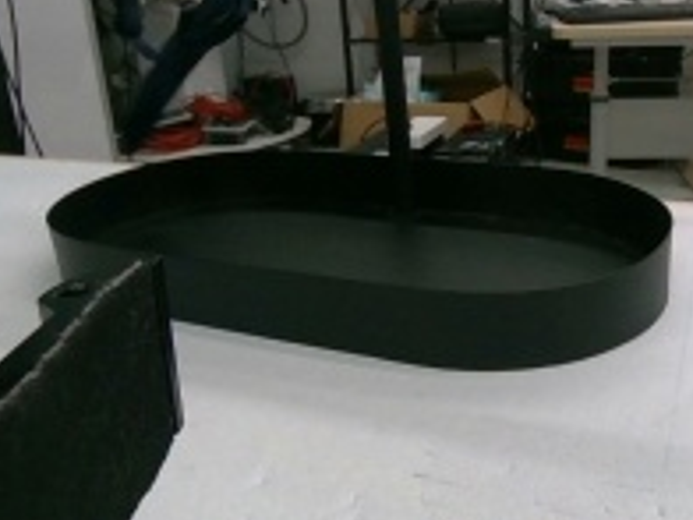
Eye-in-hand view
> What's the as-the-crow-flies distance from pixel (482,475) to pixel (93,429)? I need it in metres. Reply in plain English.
Around 0.15 meters, point to point.
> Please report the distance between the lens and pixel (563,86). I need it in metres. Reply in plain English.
That's 2.75 meters.
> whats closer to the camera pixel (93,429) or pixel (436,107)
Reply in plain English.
Pixel (93,429), I think.
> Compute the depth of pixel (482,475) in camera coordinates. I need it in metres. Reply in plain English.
0.21 meters, roughly.
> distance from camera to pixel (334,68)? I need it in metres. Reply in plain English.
Roughly 3.40 meters from the viewpoint.
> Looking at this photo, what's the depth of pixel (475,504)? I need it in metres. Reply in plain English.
0.20 meters.
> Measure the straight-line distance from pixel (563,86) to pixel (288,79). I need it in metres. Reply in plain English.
Close to 1.12 meters.
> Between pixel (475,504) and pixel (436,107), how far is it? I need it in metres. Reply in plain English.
Around 2.11 meters, point to point.
